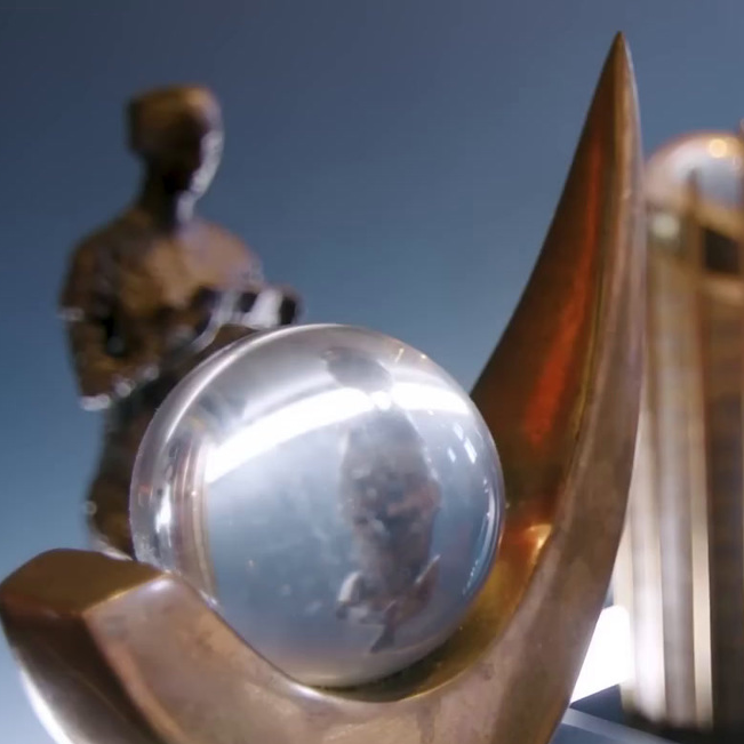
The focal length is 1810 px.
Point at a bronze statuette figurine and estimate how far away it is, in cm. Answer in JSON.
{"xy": [158, 292], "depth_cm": 51.4}
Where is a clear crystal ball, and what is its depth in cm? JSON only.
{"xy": [324, 498], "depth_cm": 40.6}
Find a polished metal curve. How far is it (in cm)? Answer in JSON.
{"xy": [450, 703], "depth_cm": 44.4}
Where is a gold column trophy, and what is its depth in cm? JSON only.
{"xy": [725, 545], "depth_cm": 61.5}
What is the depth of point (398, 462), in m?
0.413
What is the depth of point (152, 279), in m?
0.515
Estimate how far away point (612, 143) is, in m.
0.485
